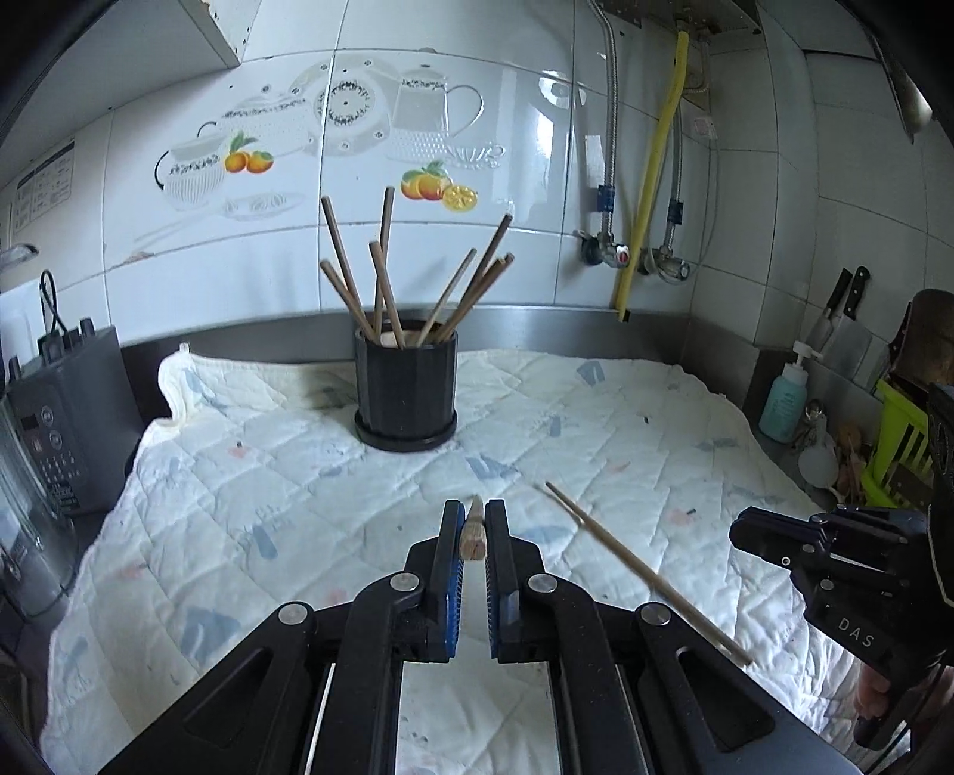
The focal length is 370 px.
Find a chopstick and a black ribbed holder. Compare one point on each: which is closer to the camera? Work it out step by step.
Chopstick: pixel (604, 536), depth ~ 27.4 cm
Black ribbed holder: pixel (405, 388), depth ~ 34.1 cm
Compare the depths: 27.4 < 34.1
Closer: chopstick
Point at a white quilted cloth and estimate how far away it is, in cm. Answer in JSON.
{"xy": [253, 501], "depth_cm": 27.4}
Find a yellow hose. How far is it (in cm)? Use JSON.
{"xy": [650, 179], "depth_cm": 42.1}
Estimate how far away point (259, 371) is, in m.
0.395
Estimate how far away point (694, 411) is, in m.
0.476
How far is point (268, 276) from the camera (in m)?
0.378
